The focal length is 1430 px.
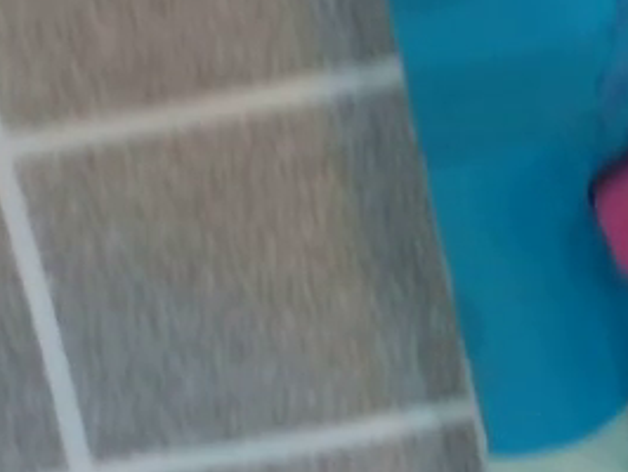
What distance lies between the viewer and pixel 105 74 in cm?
15.8

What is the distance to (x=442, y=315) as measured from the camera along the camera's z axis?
0.162m

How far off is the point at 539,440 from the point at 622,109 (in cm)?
3.8

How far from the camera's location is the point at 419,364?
0.164m

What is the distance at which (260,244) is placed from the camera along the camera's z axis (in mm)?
161

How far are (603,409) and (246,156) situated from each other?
4.8 centimetres

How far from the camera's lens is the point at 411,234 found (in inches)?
6.32

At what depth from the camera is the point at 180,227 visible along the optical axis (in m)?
0.162

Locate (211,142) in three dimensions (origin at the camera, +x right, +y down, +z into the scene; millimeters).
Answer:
(-11, -10, 159)

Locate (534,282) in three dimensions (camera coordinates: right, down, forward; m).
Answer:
(0.024, 0.005, 0.154)

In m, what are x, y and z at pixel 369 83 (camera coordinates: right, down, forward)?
(0.006, -0.017, 0.157)

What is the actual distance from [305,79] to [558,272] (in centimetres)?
3.5

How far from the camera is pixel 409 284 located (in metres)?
0.162

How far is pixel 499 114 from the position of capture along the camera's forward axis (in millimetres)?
151

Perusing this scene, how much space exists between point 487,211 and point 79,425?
54 millimetres

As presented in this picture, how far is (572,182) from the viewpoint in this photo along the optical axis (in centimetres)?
15.2

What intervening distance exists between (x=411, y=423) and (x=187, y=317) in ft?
0.094
